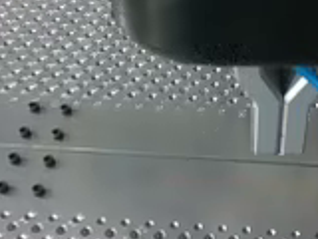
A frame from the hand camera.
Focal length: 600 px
### Which is at a greater distance from the camera, point column 285, row 212 or point column 181, row 88?
Point column 181, row 88 is further.

### What's the distance to point column 106, row 82 from the camera position?
60.9 cm or so.

### Going by depth from the camera, is point column 243, row 104 the nearer one relative to point column 251, row 219?
No

### Estimate how far from the lens point column 110, row 70 is.
About 62.0 cm.

